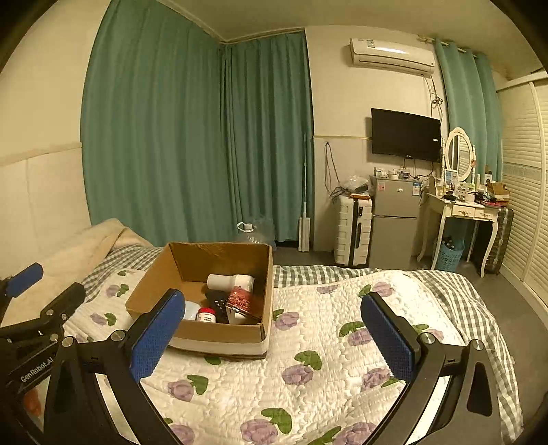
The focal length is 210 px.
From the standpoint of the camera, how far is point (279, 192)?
2155 millimetres

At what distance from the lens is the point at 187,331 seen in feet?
0.85

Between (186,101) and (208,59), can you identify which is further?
(208,59)

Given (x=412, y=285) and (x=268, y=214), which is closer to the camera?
(x=412, y=285)

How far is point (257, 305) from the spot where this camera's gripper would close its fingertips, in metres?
0.26

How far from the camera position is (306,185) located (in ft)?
6.89

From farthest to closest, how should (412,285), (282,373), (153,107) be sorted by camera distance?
(153,107) → (412,285) → (282,373)

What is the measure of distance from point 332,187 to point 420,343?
2.04 metres

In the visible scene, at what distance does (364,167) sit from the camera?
5.941 feet

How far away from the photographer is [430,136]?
4.714ft

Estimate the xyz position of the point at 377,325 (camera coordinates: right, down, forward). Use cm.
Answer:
(4.8, 4.4, 8.3)

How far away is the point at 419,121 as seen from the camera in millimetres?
1435

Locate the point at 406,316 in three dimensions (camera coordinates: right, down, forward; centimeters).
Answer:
(22.9, 14.9, 29.1)

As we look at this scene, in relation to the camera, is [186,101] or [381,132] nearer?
[186,101]

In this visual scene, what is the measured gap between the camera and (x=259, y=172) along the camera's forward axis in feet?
7.18

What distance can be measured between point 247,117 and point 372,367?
7.547ft

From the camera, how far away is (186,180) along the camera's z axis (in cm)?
157.1

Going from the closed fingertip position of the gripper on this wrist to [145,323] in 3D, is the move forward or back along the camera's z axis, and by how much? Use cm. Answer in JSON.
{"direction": "back", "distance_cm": 6.0}

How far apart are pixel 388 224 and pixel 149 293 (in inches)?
66.15

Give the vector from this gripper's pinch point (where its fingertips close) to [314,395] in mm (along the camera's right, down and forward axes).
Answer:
(53, 184, 86)

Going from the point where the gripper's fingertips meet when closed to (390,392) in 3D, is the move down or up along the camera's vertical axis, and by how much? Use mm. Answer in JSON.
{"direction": "down", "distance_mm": 165}

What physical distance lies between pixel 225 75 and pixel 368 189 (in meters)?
1.92

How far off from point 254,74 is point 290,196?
1438 mm

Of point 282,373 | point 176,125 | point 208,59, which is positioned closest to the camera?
point 282,373

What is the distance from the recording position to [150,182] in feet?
4.06

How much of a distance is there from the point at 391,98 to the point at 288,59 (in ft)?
3.67

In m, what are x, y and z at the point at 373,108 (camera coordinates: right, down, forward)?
(0.910, -1.113, 1.552)
